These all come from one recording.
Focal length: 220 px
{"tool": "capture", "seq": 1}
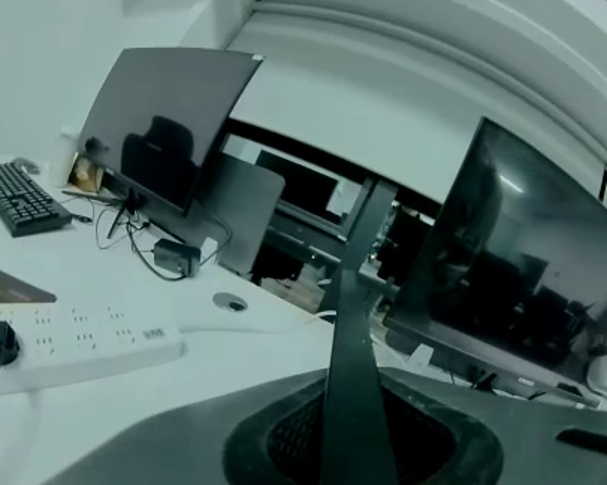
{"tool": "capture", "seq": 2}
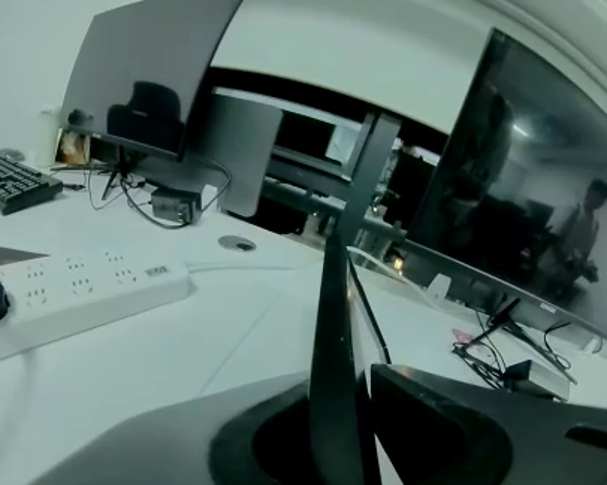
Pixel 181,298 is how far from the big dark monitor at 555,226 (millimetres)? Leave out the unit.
505
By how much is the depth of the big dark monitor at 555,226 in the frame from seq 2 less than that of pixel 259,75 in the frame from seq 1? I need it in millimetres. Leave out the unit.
590
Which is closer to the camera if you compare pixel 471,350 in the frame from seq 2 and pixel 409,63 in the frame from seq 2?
pixel 471,350 in the frame from seq 2
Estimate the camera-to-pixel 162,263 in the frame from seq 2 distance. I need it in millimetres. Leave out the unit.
225
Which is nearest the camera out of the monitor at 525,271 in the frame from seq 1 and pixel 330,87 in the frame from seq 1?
monitor at 525,271 in the frame from seq 1
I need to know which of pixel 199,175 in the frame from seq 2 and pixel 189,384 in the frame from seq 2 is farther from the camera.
pixel 199,175 in the frame from seq 2
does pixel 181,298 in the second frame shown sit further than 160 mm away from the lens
yes
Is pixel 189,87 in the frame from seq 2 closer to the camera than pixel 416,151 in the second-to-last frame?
yes
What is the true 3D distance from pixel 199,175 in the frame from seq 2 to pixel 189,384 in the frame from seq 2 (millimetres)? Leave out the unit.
460
